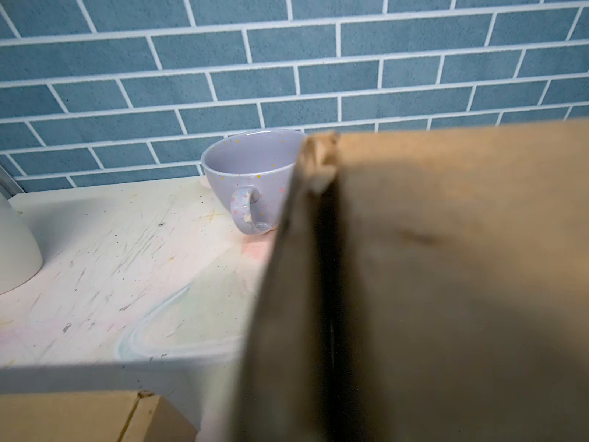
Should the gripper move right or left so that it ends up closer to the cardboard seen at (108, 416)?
Left.
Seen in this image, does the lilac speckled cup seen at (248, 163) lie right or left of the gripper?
Left.
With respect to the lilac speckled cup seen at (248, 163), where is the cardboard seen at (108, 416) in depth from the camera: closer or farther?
Closer.
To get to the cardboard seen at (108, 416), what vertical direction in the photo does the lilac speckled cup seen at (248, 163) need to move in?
Down.
